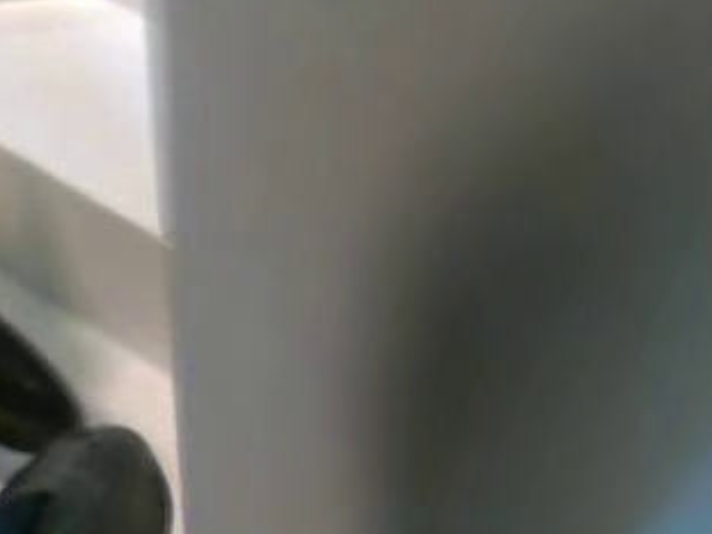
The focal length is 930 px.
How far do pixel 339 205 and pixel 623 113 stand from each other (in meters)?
0.014

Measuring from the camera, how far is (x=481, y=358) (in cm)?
4.9

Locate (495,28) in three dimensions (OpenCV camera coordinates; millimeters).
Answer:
(6, -11, 43)

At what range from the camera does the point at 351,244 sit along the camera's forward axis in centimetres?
4.9

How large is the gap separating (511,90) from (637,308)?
0.048 feet

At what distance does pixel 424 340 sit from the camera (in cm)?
4.9

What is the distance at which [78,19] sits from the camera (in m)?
0.327

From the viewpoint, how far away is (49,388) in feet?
0.526

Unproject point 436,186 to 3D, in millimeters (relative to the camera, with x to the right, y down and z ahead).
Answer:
(4, -4, 45)

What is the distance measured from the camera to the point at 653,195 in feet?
0.157

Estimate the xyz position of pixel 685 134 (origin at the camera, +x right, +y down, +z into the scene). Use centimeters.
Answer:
(1.6, -0.6, 4.6)

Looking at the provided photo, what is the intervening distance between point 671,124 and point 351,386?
2.1 cm

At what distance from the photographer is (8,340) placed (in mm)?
160

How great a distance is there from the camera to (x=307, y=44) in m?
0.047

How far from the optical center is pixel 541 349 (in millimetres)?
50
